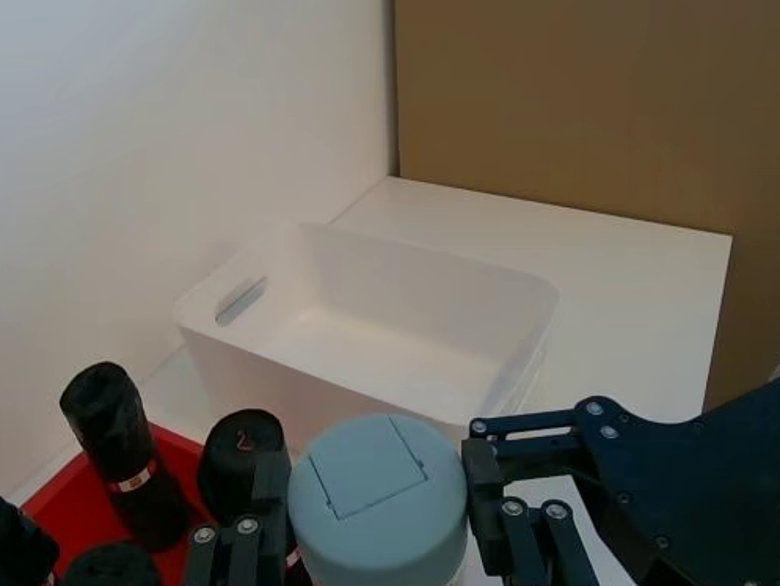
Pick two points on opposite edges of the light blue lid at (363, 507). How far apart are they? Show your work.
Real size ≈ 4.8 cm
Edges: (289, 507), (465, 507)
Apparent size = 465 − 289 = 176 px
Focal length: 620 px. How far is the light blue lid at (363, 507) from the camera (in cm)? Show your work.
Depth = focal length × real size ÷ apparent size = 620 × 4.8 ÷ 176 = 16.9 cm
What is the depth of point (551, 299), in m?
0.53
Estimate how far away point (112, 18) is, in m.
0.52
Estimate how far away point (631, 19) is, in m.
0.73
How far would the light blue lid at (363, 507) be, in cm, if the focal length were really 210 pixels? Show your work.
Depth = focal length × real size ÷ apparent size = 210 × 4.8 ÷ 176 = 5.7 cm
